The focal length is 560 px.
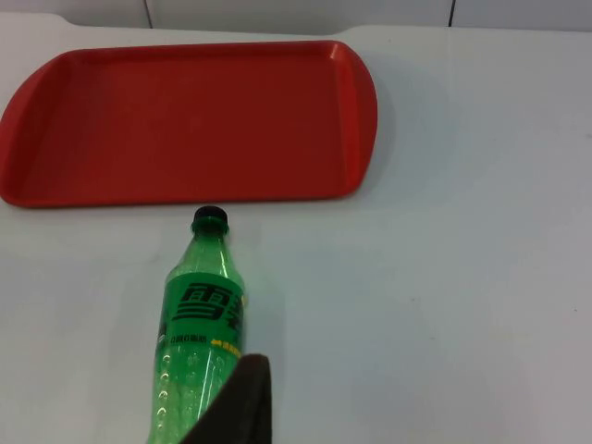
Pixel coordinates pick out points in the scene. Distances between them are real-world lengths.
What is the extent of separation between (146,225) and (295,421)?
0.23m

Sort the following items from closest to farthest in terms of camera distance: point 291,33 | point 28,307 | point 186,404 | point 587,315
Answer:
point 186,404, point 587,315, point 28,307, point 291,33

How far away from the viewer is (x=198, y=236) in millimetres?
465

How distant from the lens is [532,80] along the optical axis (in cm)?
64.3

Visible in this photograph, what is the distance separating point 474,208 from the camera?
519 mm

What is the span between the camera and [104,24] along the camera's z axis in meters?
0.79

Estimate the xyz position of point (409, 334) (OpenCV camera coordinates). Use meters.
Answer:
(0.088, 0.074, 0.436)

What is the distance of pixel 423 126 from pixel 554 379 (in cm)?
29.6

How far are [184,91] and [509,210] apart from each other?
38.0 cm

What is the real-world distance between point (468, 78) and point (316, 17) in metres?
0.22

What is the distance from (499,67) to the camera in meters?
0.66

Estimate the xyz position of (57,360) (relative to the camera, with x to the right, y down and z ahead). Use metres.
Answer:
(-0.182, 0.094, 0.436)

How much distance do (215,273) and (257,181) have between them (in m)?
0.16

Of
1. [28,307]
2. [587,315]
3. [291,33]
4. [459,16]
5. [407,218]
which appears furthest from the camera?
[291,33]

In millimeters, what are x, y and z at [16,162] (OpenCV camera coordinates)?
(-276, -75, 563)

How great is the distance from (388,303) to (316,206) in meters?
0.12

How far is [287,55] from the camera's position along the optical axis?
2.267 ft

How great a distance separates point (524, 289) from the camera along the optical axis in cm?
45.8

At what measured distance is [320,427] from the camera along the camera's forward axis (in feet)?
1.28

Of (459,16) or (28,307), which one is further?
(459,16)

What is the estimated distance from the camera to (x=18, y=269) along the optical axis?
19.54 inches

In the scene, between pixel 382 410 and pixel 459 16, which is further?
pixel 459 16

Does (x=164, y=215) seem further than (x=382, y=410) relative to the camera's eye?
Yes
